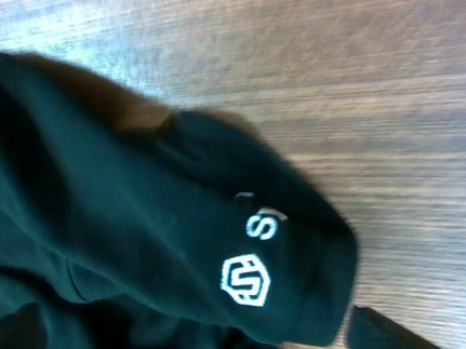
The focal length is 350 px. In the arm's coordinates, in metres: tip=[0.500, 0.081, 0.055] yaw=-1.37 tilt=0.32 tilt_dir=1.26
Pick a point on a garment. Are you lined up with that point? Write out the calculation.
Garment: pixel (176, 249)
Going straight down, the gripper lands at: (222, 279)
Offset right in the image ≈ -0.017 m
Offset up in the image ≈ 0.008 m
Image right, in the arm's axes = (cos(yaw), sin(yaw)) = (cos(-1.37), sin(-1.37)) = (0.199, -0.980)
Image up, in the arm's axes = (-sin(yaw), cos(yaw)) = (0.980, 0.199)
Move = offset right * image right + offset up * image up = -0.017 * (0.199, -0.980) + 0.008 * (0.980, 0.199) = (0.004, 0.018) m
New position = tip + move = (0.500, 0.081) + (0.004, 0.018) = (0.504, 0.099) m
Distance to move = sqrt(0.004^2 + 0.018^2) = 0.018 m
Lined up (within 0.02 m)? 0.018 < 0.02, so yes
